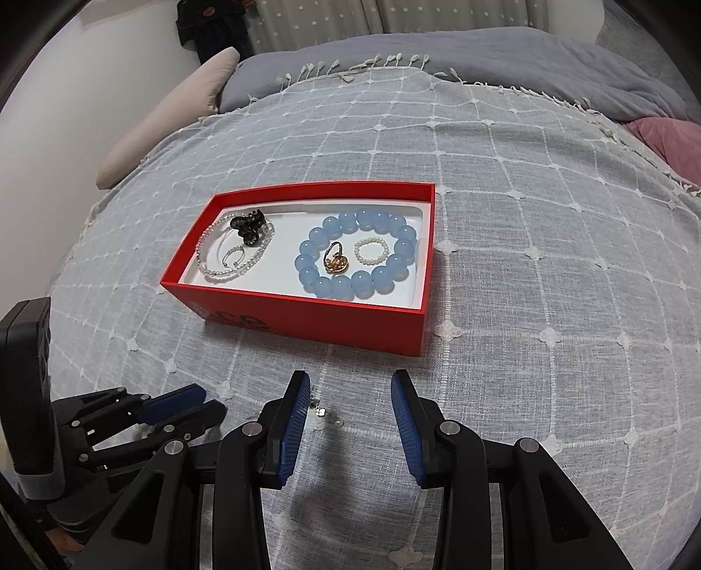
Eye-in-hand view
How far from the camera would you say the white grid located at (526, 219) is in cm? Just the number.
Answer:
18.6
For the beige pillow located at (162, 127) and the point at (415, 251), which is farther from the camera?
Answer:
beige pillow located at (162, 127)
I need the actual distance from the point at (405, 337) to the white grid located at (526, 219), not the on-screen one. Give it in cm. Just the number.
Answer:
15.9
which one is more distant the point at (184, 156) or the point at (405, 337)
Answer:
point at (184, 156)
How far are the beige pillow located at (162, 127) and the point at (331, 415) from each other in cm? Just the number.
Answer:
92.2
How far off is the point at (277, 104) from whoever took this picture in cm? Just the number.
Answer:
47.2
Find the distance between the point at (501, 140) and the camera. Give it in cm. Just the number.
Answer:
24.2
